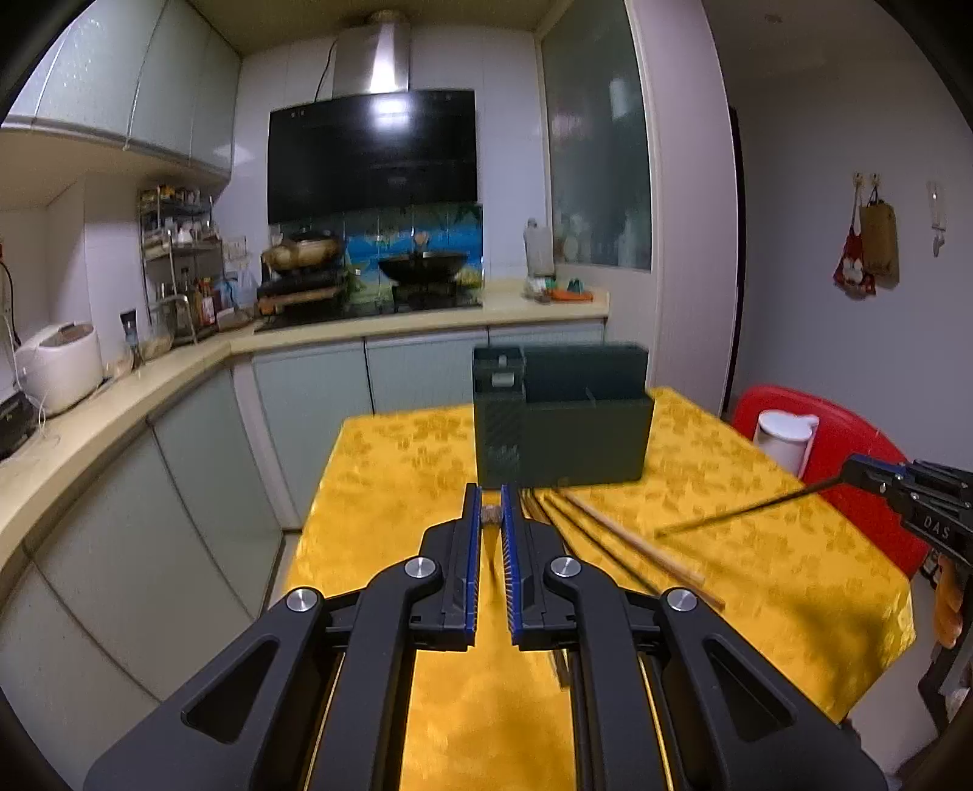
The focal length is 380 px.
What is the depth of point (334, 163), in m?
1.14
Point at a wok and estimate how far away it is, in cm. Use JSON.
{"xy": [423, 265], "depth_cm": 111.9}
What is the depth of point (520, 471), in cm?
43.7
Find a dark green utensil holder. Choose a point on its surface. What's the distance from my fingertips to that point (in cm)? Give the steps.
Where the fingertips would meet: at (485, 502), depth ~ 13.1 cm
Dark green utensil holder: at (566, 420), depth ~ 40.8 cm
Forward = object depth - fingertip depth = 40.8 - 13.1 = 27.7 cm
Right of the fingertips ~ 8.9 cm
Down from the fingertips ~ -1.6 cm
Total distance = sqrt(forward**2 + right**2 + down**2) = sqrt(27.7**2 + 8.9**2 + (-1.6)**2) = 29.1 cm
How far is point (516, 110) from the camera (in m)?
1.30
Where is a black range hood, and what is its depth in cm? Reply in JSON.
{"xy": [373, 156], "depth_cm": 116.7}
